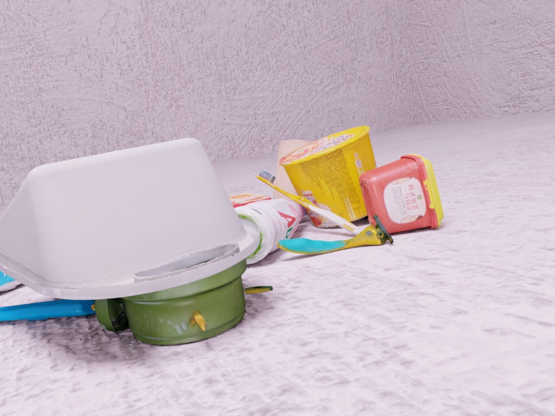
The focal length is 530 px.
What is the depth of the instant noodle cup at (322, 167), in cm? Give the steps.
Edges: (279, 164), (376, 165)
Real size parallel to the image plane ≈ 13.9 cm
Apparent size = √((376 - 279)² + (165 - 164)²) = 97 px
Depth = focal length × real size / apparent size = 530 × 13.9 / 97 = 75.9 cm
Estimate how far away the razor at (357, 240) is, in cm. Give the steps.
Edges: (278, 246), (385, 228)
Real size parallel to the image plane ≈ 12.6 cm
Apparent size = √((385 - 278)² + (246 - 228)²) = 109 px
Depth = focal length × real size / apparent size = 530 × 12.6 / 109 = 61.3 cm
